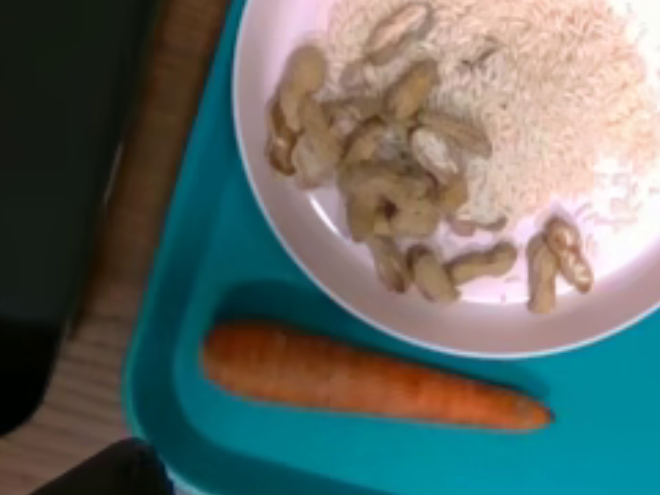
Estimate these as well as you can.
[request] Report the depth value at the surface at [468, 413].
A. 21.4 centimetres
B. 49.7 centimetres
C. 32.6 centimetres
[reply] C
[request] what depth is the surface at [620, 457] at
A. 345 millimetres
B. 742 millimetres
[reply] A
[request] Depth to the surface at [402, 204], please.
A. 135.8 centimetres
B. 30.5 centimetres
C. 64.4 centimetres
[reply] B
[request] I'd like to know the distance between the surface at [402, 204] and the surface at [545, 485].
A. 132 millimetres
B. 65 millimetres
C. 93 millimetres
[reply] A
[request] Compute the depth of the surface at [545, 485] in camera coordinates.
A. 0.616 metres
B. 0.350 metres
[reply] B
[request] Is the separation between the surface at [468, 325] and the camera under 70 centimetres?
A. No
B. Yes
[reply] B
